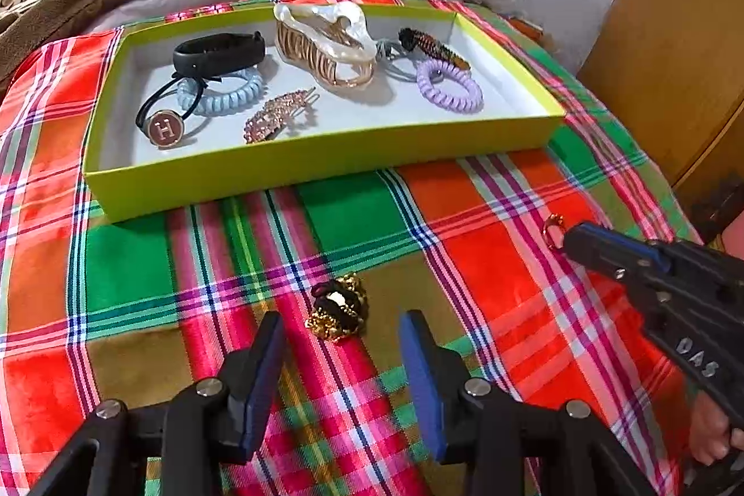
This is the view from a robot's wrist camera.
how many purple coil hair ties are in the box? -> There is one purple coil hair tie.
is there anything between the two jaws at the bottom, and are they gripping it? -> gold-and-black item in front, not gripped
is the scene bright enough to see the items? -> yes, well lit
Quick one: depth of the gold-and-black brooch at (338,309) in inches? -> 5.0
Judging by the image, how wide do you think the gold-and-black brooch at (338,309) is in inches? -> 0.9
